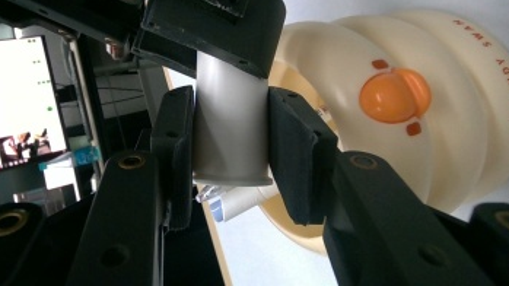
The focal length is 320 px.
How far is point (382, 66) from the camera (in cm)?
10.4
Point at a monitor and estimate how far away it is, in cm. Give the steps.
Location: (6, 63)
Opposite edges: (1, 41), (28, 162)
Apparent size = √((28 - 1)² + (162 - 41)²) = 124 px
True size ≈ 53.8 cm
Depth = focal length × true size / apparent size = 320 × 53.8 / 124 = 138.8 cm
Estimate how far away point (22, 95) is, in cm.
138.1
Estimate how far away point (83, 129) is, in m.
1.55
